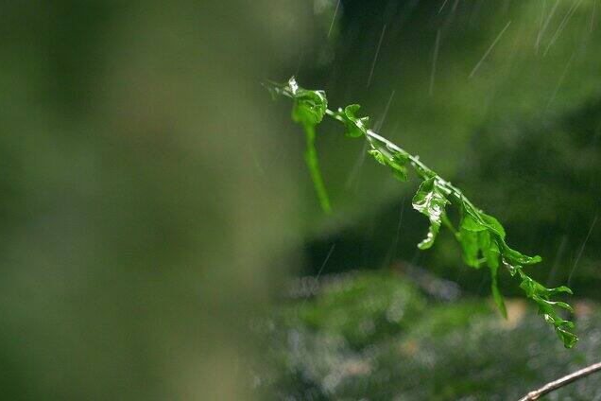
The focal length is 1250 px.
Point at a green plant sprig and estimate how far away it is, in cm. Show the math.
Pixel: (432, 205)
Opposite edges: (267, 83), (576, 339)
Apparent size = √((576 - 267)² + (339 - 83)²) = 401 px
Actual size ≈ 15.6 cm
Distance from the camera = focal length · actual size / apparent size = 1250 · 15.6 / 401 = 48.6 cm
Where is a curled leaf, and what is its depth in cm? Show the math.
Pixel: (430, 208)
Opposite edges: (430, 247), (431, 177)
Apparent size = √((431 - 430)² + (247 - 177)²) = 70 px
Actual size ≈ 2.7 cm
Distance from the camera = focal length · actual size / apparent size = 1250 · 2.7 / 70 = 48.2 cm
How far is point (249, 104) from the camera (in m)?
0.438
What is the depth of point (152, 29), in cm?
41.2
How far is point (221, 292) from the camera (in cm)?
42.4
